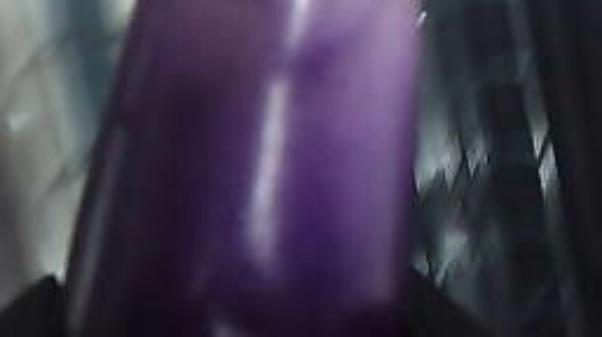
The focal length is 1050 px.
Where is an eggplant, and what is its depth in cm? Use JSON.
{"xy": [240, 253], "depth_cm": 8.7}
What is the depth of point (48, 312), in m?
0.106
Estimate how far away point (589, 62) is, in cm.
34.5
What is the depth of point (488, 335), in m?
0.101
